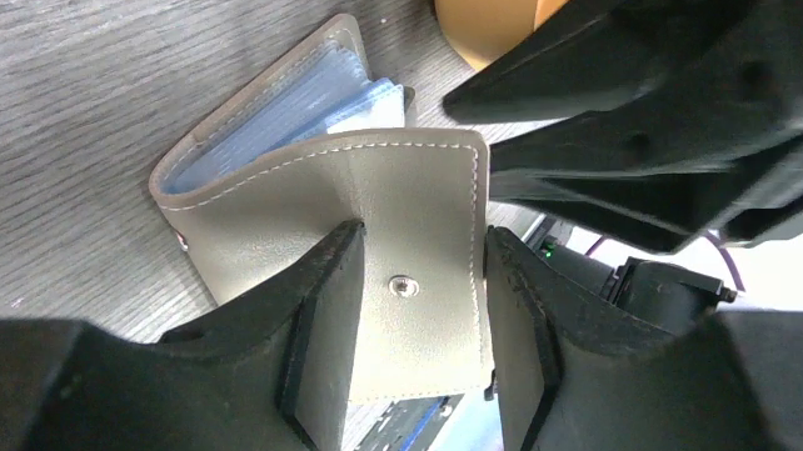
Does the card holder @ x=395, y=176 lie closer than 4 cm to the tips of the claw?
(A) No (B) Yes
B
